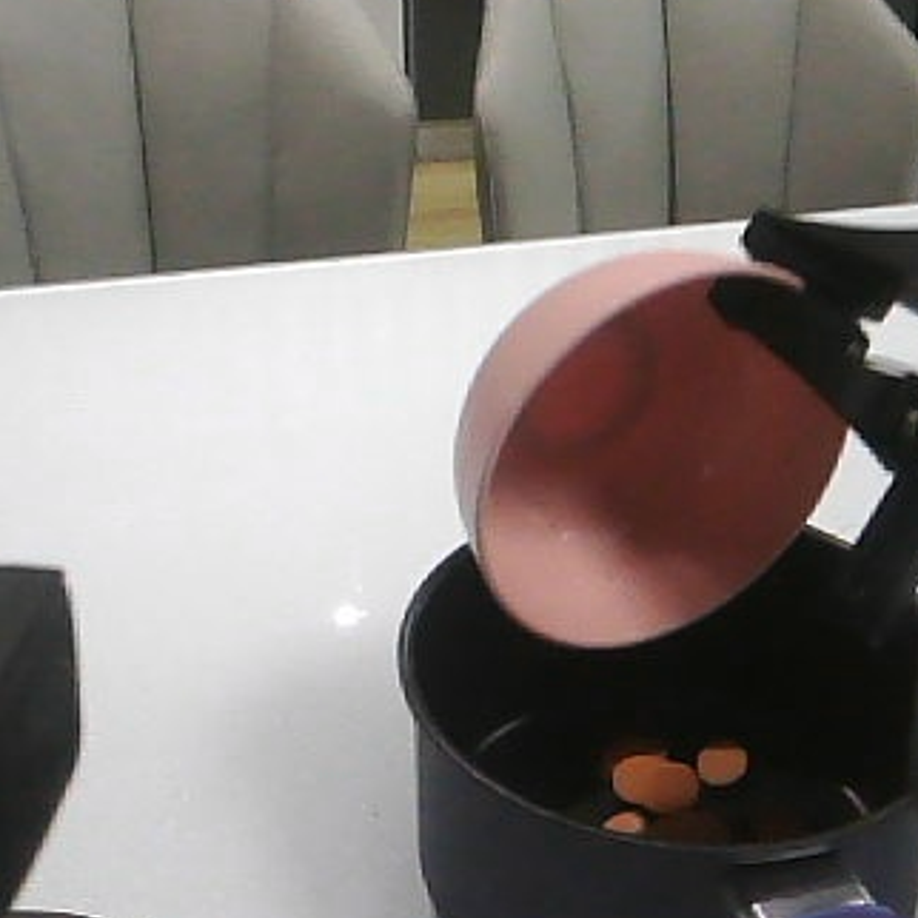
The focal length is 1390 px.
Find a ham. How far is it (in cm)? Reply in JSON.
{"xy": [668, 774], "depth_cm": 47.3}
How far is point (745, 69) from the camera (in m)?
1.436
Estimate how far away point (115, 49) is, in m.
1.328
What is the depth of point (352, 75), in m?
1.296
